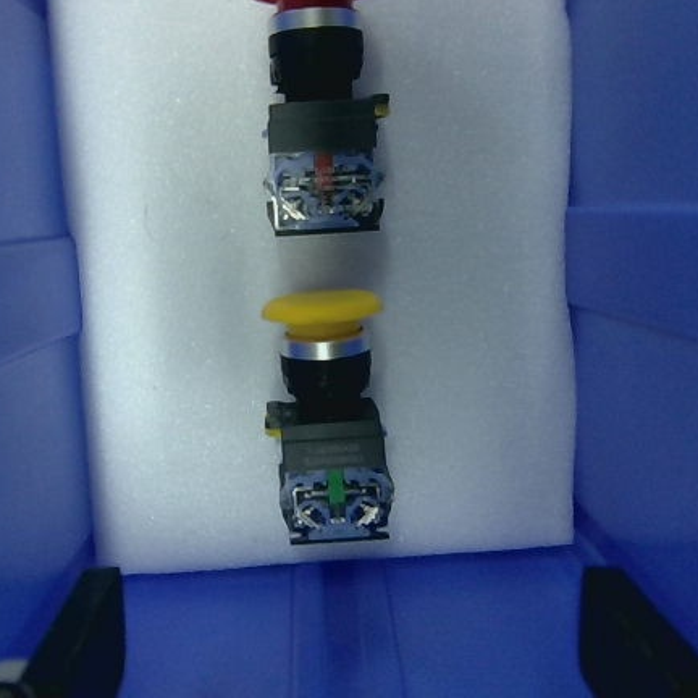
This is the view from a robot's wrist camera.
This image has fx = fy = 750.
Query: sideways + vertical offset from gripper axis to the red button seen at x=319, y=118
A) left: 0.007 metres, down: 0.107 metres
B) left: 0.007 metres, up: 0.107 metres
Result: B
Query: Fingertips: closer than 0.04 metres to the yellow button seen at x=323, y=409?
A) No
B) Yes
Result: A
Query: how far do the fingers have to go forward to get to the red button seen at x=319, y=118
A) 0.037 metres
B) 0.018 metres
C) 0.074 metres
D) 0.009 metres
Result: C
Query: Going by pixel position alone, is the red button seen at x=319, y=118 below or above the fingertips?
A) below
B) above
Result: B
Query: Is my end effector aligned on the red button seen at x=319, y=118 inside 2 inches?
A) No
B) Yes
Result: A
